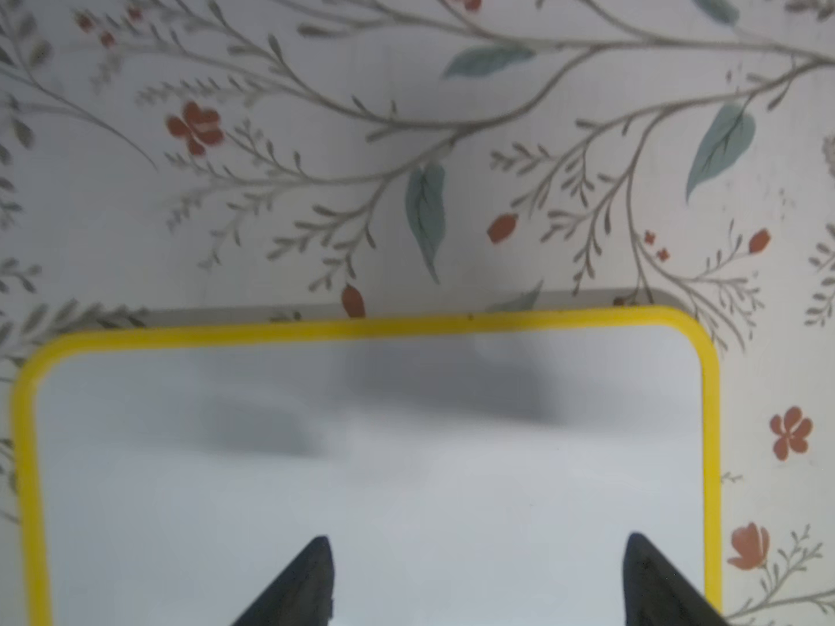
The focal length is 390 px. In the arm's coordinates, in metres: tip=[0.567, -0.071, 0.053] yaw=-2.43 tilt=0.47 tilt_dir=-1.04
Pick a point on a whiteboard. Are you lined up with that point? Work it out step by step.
Whiteboard: at (477, 449)
Going straight down, the gripper lands at: (466, 500)
Error right in the picture ≈ 0.003 m
Error up in the picture ≈ 0.016 m
Picture right, in the arm's axes = (cos(yaw), sin(yaw)) = (cos(-2.43), sin(-2.43)) = (-0.757, -0.653)
Picture up, in the arm's axes = (-sin(yaw), cos(yaw)) = (0.653, -0.757)
Move = error right × picture right + error up × picture up = 0.003 × (-0.757, -0.653) + 0.016 × (0.653, -0.757) = (0.008, -0.014) m
New position = tip + move = (0.567, -0.071) + (0.008, -0.014) = (0.575, -0.085) m
Distance to move = √(0.008² + (-0.014)²) = 0.016 m
Lined up (within 0.02 m)? 0.016 < 0.02, so yes
